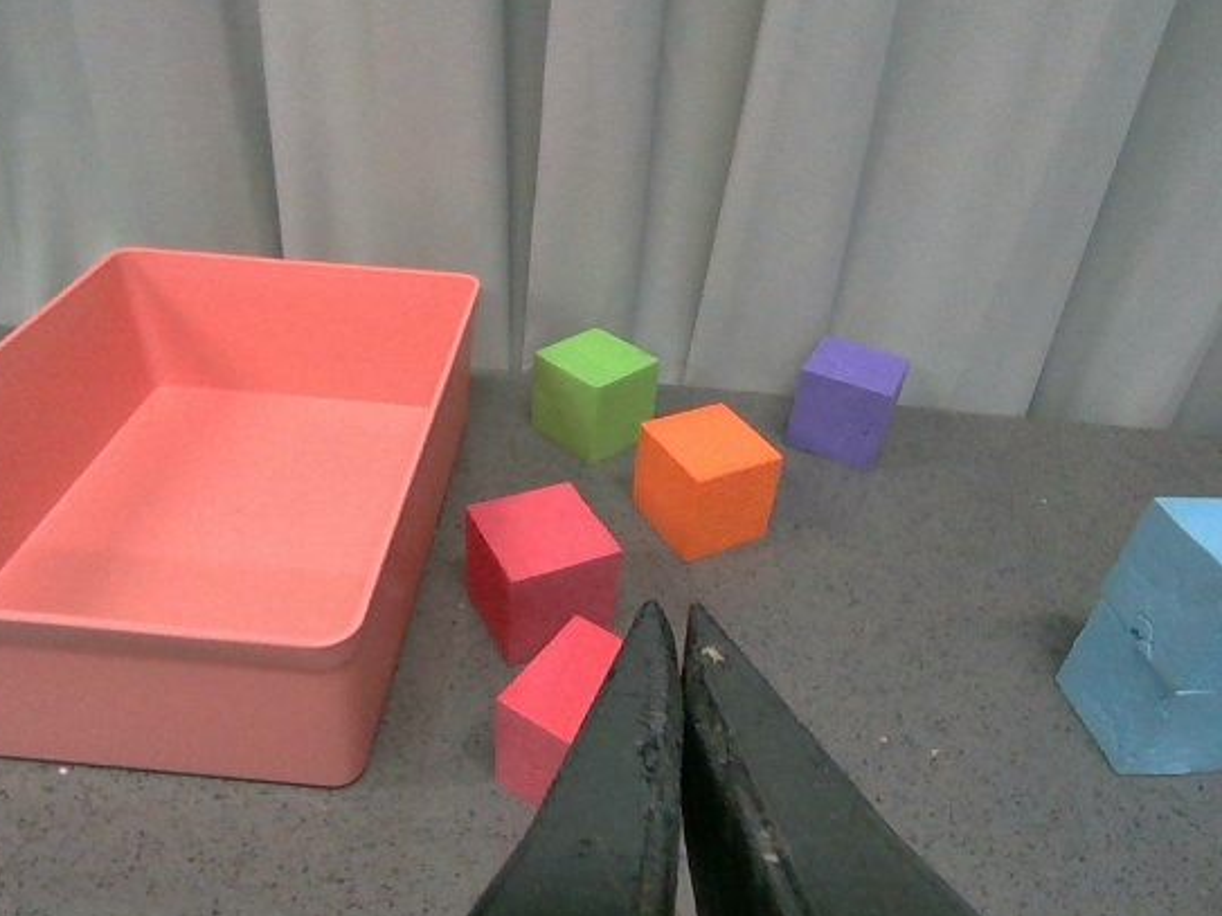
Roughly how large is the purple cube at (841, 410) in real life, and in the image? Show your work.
True size ≈ 8.0 cm
Edges: (826, 456), (863, 345)
Apparent size = √((863 − 826)² + (456 − 345)²) = 117 px
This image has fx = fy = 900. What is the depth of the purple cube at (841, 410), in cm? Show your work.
Distance from the camera = focal length × true size / apparent size = 900 × 8.0 / 117 = 61.5 cm
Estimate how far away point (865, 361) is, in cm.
61.0
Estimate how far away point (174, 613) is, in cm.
46.5
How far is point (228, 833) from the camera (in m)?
0.367
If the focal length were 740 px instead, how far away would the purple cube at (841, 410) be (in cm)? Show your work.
Distance from the camera = focal length × true size / apparent size = 740 × 8.0 / 117 = 50.6 cm
